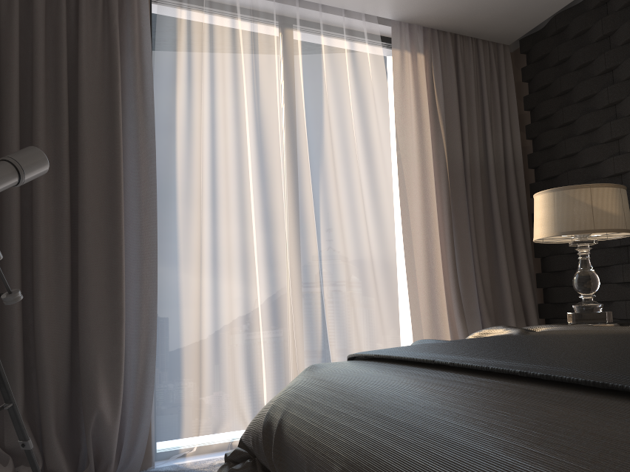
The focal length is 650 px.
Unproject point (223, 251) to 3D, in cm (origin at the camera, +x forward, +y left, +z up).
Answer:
(341, 47, -8)

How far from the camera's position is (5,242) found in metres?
2.92

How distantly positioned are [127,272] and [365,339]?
1.38 m

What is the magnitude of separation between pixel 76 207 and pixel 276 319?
3.70ft

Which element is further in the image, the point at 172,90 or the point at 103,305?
the point at 172,90

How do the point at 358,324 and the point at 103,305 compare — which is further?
the point at 358,324

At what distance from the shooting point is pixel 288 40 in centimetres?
373

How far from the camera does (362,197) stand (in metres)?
3.83

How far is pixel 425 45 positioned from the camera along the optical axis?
4168mm

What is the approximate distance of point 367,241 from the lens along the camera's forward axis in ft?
12.4

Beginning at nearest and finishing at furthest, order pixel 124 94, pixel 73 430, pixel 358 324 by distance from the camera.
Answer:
pixel 73 430 → pixel 124 94 → pixel 358 324

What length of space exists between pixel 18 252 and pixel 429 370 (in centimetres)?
218

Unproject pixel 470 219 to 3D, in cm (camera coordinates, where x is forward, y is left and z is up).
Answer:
(407, -99, 11)

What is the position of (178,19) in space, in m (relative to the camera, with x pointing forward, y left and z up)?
(3.46, 0.70, 1.12)

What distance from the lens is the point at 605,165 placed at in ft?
11.6

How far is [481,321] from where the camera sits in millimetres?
3973

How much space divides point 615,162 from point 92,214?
2702mm

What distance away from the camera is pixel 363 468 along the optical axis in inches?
42.9

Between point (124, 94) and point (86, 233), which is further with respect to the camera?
point (124, 94)

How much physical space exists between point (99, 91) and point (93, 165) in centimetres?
37

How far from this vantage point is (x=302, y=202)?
3.64 metres

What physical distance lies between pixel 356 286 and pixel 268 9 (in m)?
1.64

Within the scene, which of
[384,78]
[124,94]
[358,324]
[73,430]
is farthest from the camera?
[384,78]
